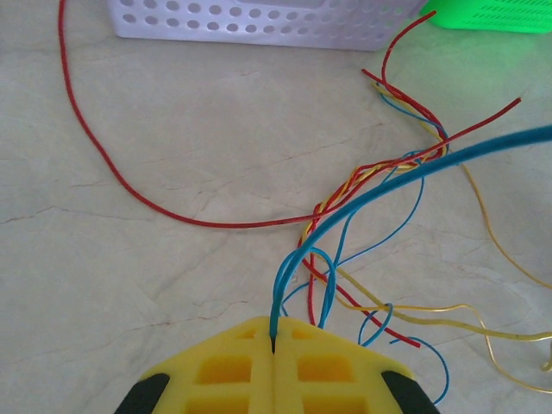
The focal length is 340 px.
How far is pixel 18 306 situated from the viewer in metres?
0.191

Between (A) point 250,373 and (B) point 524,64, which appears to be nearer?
(A) point 250,373

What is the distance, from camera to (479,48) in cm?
36.9

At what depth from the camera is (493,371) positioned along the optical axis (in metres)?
0.258

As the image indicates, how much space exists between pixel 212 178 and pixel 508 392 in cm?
27.5

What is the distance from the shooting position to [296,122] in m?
0.277

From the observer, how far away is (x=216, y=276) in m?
0.225

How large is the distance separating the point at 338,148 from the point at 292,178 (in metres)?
0.051

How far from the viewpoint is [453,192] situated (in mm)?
299

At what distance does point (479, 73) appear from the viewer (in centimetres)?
35.6

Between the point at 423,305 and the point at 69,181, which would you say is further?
the point at 423,305

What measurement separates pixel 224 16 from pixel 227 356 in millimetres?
248

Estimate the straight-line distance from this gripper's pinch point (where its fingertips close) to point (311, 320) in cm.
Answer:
14.7

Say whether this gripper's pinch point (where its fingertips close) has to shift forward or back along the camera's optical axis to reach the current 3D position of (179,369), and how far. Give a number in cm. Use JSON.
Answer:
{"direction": "back", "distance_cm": 2.8}

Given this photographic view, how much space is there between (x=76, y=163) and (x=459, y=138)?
32.5 centimetres

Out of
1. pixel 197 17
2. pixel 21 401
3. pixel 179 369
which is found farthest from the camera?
pixel 197 17

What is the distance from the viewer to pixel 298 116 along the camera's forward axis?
0.280 metres

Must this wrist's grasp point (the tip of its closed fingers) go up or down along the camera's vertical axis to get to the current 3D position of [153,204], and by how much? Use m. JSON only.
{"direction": "up", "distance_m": 0.037}

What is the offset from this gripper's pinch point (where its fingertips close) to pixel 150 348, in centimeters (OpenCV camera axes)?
(-7.3, 5.0, 11.0)

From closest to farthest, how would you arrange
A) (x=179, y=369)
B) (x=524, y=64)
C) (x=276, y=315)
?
(x=179, y=369), (x=276, y=315), (x=524, y=64)

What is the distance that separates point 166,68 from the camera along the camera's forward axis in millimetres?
261

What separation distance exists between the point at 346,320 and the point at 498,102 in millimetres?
288

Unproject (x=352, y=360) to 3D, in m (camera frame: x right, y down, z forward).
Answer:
(0.016, 0.031, 0.068)

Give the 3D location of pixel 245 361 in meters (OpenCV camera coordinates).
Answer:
(-0.005, 0.032, 0.071)

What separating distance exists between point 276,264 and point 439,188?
16.6cm

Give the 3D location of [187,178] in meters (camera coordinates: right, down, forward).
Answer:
(-0.059, -0.021, 0.239)
